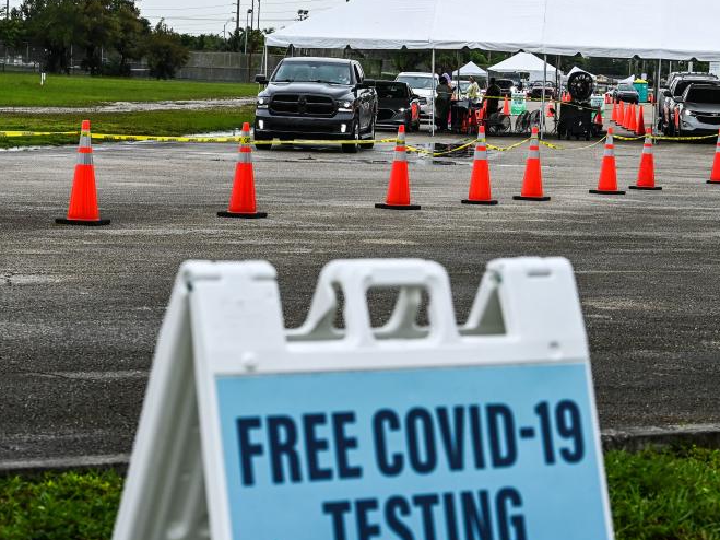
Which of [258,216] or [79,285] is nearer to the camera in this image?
[79,285]

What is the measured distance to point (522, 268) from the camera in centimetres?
334

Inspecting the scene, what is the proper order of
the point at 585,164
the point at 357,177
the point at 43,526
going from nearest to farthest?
the point at 43,526 < the point at 357,177 < the point at 585,164

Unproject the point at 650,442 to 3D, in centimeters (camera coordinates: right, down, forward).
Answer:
(116, 69, 620)

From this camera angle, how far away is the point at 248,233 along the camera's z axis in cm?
1455

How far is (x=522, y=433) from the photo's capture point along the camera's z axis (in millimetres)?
3218

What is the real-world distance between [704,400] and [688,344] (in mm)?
1670

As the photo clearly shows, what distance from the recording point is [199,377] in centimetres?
299

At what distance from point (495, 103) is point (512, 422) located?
4589cm

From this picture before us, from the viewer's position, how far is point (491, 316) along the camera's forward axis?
3.40m

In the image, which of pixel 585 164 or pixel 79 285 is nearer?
pixel 79 285

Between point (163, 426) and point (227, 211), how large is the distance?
1320cm

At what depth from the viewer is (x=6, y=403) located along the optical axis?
694 cm

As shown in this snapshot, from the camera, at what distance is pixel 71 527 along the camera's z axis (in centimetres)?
479

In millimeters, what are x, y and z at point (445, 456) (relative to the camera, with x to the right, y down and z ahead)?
(171, 374, 3132)

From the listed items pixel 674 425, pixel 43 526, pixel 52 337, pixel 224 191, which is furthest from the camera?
pixel 224 191

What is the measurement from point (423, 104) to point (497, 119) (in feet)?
15.6

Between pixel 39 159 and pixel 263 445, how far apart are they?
914 inches

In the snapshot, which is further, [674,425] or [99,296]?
[99,296]

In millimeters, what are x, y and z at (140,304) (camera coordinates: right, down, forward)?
(-1398, 219, 9993)

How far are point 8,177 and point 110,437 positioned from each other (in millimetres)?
15384

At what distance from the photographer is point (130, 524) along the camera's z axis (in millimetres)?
3213

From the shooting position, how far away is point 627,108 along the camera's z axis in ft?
190
